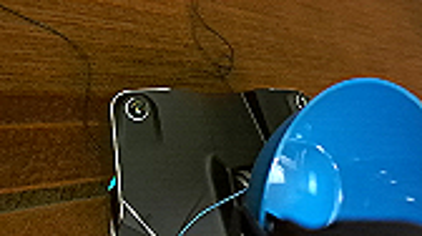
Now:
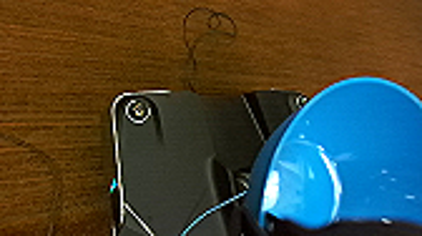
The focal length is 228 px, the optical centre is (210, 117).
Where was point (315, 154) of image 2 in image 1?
moved
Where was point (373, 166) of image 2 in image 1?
moved
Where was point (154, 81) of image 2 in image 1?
hidden
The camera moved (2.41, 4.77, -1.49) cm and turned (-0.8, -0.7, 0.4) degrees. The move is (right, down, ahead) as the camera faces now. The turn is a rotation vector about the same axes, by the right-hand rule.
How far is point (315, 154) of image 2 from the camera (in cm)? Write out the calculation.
Match in image 1: it moved, so can't triangulate
Depth: about 19.6 cm
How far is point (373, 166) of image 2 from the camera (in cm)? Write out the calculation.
Match in image 1: it moved, so can't triangulate
Depth: about 18.9 cm
